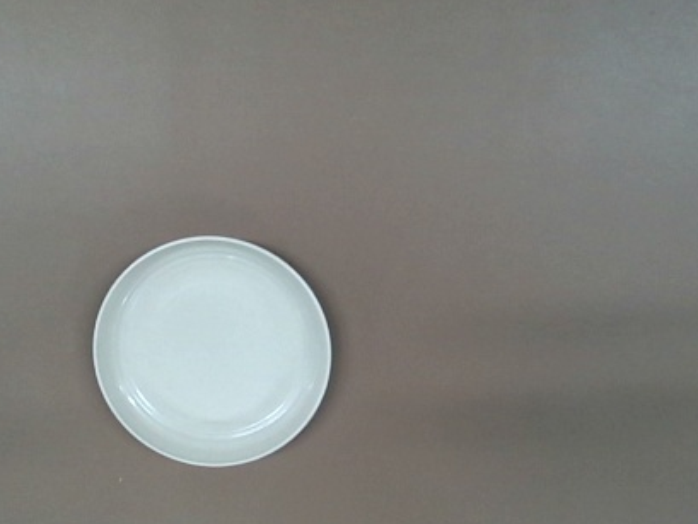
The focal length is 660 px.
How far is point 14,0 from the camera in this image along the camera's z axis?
51.3 centimetres

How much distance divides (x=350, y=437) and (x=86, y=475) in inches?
9.61

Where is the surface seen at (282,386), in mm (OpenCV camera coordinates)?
(-58, 108, 562)

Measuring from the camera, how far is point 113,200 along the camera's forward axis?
53.8cm

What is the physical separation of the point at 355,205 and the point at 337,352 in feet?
0.413

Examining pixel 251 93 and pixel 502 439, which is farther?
pixel 502 439

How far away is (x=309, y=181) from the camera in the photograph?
1.798 ft

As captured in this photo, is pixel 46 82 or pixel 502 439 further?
pixel 502 439

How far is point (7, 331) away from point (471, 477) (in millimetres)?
431

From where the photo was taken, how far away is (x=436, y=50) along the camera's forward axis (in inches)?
21.36

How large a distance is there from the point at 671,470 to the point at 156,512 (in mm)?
466

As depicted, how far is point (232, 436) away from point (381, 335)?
0.513 feet

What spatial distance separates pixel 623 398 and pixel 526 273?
5.62 inches

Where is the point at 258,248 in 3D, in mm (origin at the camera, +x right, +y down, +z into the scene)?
(-73, -11, 530)

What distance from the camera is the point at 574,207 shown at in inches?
22.32

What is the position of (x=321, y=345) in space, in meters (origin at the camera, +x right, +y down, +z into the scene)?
(-0.023, 0.070, 0.548)

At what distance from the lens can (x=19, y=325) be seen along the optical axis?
21.49 inches

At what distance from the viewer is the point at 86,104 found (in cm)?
52.7

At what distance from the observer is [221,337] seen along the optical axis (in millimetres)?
554

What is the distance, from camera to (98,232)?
54.1 centimetres

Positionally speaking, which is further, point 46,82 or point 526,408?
point 526,408
